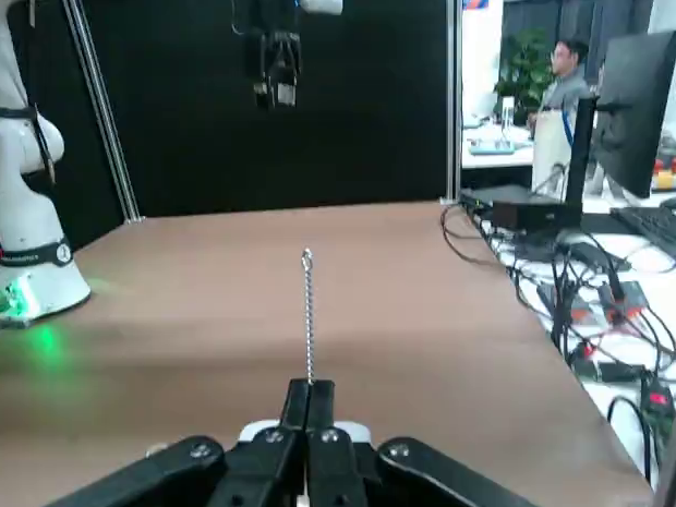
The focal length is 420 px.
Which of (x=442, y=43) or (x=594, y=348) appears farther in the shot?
(x=442, y=43)

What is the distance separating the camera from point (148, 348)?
72.9cm

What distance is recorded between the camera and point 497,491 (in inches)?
3.47

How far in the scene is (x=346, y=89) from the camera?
1.30 m

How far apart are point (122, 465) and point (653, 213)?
1313mm

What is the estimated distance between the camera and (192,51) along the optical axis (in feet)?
4.23

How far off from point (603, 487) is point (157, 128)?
4.745ft

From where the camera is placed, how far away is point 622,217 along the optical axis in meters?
1.10

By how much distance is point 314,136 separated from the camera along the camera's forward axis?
1.36 meters

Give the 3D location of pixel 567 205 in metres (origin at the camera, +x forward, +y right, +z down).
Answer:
(1.021, 0.558, -0.117)

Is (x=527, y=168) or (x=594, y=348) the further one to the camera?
(x=527, y=168)

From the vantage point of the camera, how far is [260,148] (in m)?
1.39

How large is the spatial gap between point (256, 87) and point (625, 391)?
682 millimetres

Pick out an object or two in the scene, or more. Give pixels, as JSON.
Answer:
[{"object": "test tube brush", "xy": [309, 317]}]

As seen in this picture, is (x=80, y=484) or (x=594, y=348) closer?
(x=80, y=484)

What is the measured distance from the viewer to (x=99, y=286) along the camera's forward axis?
3.260 feet

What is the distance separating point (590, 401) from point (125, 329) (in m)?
0.77

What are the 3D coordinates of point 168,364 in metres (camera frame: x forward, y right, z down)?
(0.680, -0.274, 0.180)
